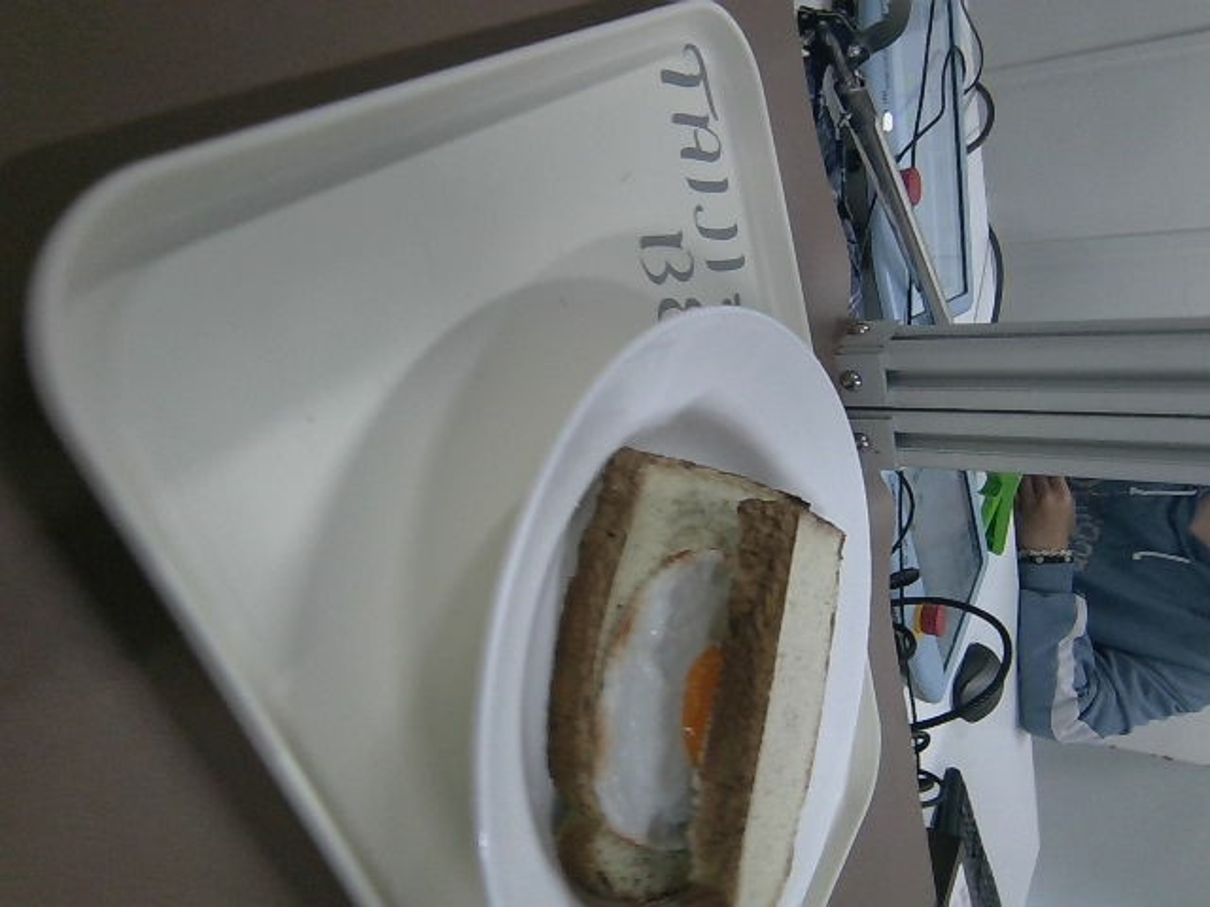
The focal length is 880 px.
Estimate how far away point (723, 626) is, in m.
0.26
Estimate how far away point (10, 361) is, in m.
0.14
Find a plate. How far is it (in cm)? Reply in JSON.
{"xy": [721, 388], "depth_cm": 29.1}
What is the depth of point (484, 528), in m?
0.23
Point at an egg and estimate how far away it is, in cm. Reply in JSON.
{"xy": [662, 656], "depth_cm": 25.8}
